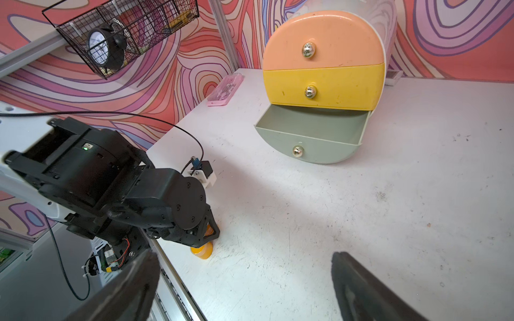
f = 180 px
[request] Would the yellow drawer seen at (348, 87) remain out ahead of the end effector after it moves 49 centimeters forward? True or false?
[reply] False.
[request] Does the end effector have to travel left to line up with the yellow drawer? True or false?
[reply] False.
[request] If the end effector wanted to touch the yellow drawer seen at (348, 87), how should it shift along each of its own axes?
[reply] 18.8 centimeters right, 5.0 centimeters up, 30.2 centimeters forward.
